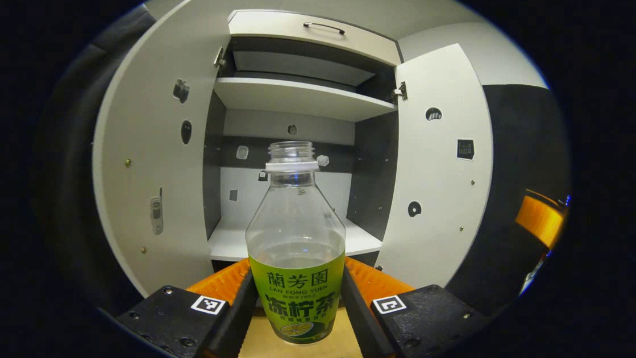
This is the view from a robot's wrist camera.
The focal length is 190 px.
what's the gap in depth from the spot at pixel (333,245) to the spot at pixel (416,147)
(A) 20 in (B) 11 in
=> B
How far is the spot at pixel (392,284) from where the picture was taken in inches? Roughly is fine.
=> 4 in.
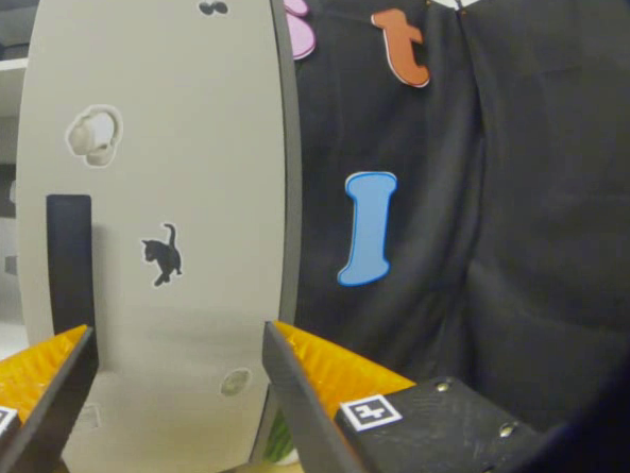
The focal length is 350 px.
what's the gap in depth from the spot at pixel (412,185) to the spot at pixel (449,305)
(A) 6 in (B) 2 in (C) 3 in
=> A
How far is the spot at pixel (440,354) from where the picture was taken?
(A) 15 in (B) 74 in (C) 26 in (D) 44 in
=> D
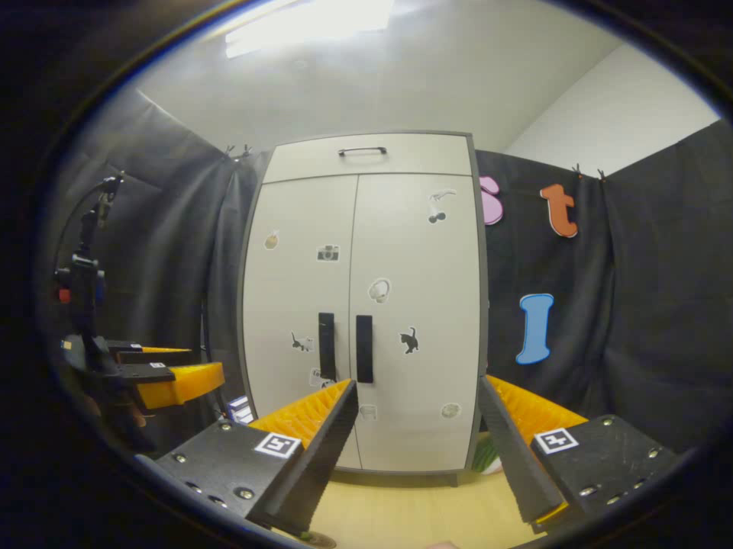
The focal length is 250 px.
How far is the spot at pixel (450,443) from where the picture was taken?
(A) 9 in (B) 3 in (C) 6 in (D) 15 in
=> D
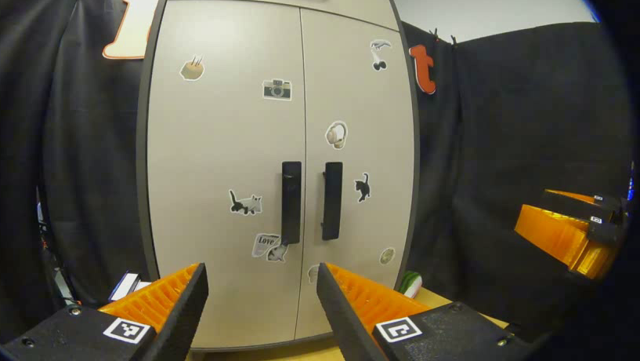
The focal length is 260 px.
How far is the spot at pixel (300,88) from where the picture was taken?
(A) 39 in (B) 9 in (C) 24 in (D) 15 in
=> D
